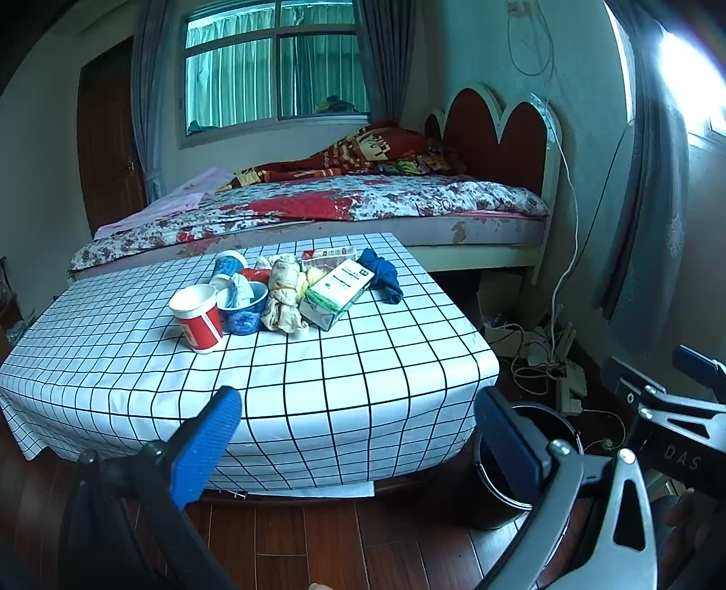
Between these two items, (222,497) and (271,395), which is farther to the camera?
(222,497)

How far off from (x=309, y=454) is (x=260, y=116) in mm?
2323

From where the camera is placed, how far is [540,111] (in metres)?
0.706

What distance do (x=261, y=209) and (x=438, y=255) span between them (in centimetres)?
58.1

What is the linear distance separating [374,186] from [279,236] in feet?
1.486

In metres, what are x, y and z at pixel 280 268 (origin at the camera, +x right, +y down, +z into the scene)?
(-0.106, -0.058, 0.383)

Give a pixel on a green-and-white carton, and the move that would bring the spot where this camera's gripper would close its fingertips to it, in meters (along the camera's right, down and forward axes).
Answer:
[338, 293], offset (-0.022, -0.057, 0.255)

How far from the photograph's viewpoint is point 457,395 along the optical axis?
1.008 feet

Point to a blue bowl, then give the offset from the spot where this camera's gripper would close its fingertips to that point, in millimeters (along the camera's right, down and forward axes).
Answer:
(243, 302), offset (-158, -45, 243)

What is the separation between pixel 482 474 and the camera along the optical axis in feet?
1.166

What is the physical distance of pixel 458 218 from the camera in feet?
2.672

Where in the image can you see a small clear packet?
(329, 253)

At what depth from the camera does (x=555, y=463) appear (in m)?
0.060

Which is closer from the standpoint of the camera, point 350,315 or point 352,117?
point 350,315

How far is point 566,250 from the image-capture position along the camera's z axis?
83.2 cm

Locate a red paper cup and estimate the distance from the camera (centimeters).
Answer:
(198, 318), 31.4 centimeters

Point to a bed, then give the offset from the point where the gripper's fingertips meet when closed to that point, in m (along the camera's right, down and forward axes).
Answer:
(363,204), offset (0.026, -0.341, 0.643)

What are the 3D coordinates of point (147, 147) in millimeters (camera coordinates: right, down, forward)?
(-1591, -1240, 1406)

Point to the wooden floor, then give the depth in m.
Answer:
(318,540), 0.445 m

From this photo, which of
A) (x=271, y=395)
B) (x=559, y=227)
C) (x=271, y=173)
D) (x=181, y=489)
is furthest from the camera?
(x=271, y=173)

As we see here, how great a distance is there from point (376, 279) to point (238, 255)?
27.0 centimetres

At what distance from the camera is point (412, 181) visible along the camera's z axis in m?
1.150

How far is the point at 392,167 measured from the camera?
55.11 inches
